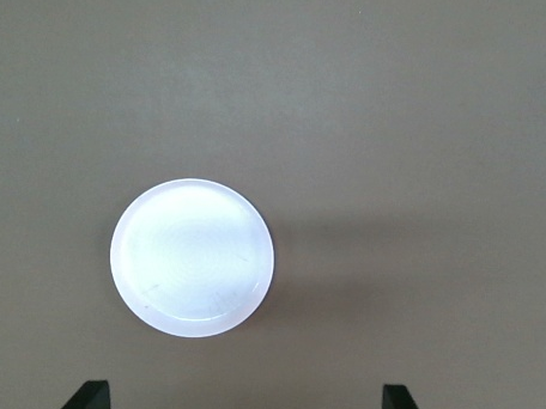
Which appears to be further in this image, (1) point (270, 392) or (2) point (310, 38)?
(1) point (270, 392)

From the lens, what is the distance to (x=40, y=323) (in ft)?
1.786

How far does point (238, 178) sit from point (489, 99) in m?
0.296

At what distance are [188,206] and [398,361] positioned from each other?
31.3 cm

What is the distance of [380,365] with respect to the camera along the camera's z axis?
21.78 inches

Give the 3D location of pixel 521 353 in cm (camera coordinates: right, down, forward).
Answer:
(30.5, 18.3, 55.2)

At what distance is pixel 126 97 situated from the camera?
517 mm

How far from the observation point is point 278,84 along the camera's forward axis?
51.7cm

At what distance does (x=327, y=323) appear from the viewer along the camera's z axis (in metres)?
0.548

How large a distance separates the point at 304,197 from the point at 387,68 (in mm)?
170

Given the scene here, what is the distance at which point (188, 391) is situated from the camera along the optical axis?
55.6 cm

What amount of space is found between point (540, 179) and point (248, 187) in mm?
339

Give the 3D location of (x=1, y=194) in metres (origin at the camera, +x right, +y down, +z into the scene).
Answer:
(-0.307, -0.011, 0.527)

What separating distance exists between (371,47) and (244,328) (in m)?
0.352

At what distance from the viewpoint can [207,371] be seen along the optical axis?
21.79 inches

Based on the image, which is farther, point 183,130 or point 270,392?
point 270,392

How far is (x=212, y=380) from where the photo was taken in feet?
1.820

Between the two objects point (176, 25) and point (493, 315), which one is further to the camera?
point (493, 315)

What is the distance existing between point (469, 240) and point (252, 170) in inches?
10.56

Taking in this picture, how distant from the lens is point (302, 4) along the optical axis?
508 millimetres

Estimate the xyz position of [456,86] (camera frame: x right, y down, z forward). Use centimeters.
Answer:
(20.6, -13.2, 52.0)
